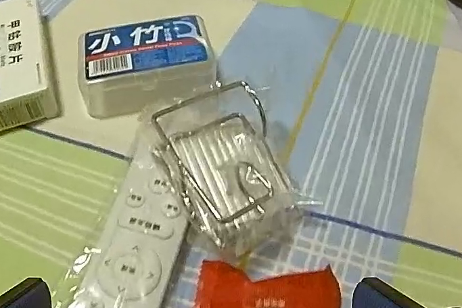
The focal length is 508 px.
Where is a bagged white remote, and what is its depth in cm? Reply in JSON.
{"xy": [128, 268], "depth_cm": 23.4}
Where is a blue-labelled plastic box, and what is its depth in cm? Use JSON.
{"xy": [148, 61], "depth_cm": 29.9}
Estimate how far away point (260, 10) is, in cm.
37.5
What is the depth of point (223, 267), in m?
0.24
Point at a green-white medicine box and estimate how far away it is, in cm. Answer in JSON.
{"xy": [2, 68], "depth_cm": 31.5}
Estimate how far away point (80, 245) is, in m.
0.26
